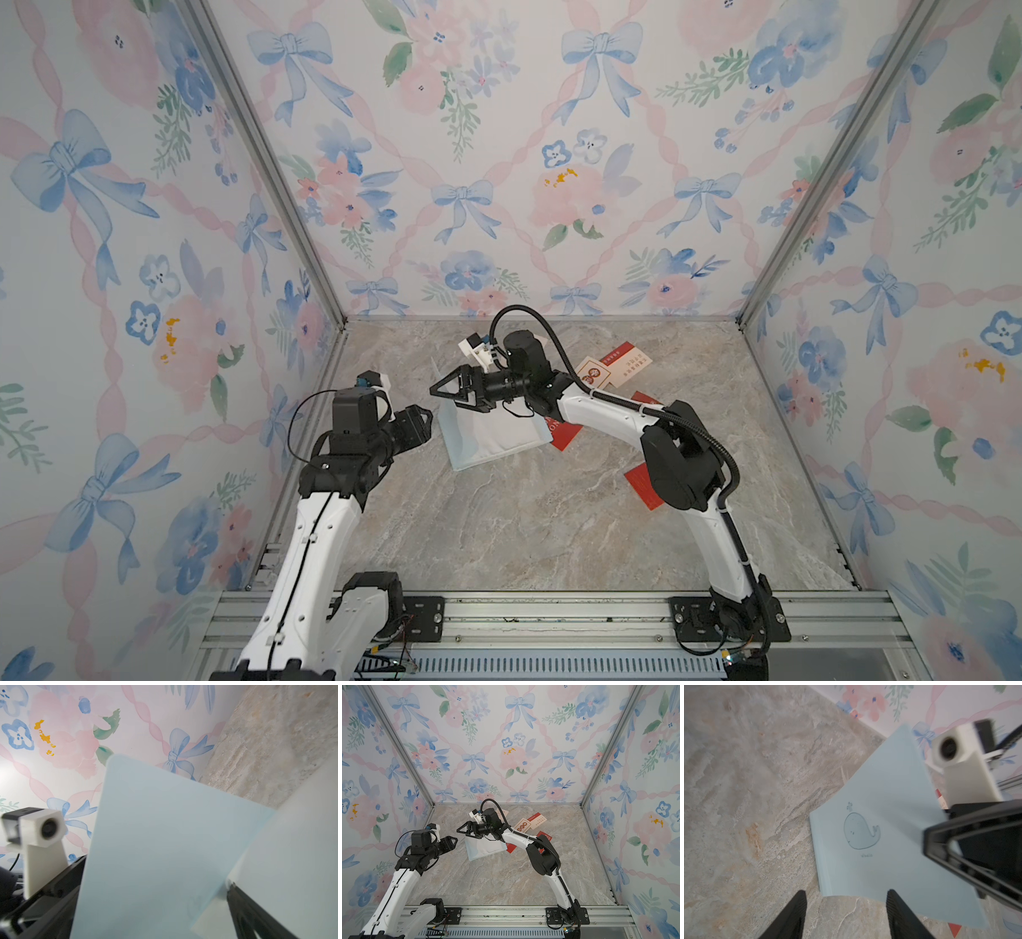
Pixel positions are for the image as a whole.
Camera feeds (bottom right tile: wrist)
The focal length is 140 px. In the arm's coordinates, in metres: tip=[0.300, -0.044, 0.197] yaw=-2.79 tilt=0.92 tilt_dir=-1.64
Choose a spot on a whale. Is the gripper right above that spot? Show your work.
Whale: pixel (859, 831)
Where the gripper would land: (796, 879)
Gap right in the picture: about 0.045 m
Gap up in the picture: about 0.056 m
Picture right, in the arm's axes = (cos(yaw), sin(yaw)) = (cos(-2.79), sin(-2.79)) = (-0.939, -0.344)
Picture up, in the arm's axes = (-sin(yaw), cos(yaw)) = (0.344, -0.939)
Move = gap right * picture right + gap up * picture up = 0.045 * (-0.939, -0.344) + 0.056 * (0.344, -0.939) = (-0.023, -0.068) m
Target = tip + move = (0.300, -0.044) + (-0.023, -0.068) = (0.277, -0.112) m
Distance to move = sqrt((-0.023)^2 + (-0.068)^2) = 0.072 m
Lined up (within 0.02 m)? 0.072 >= 0.02, so no
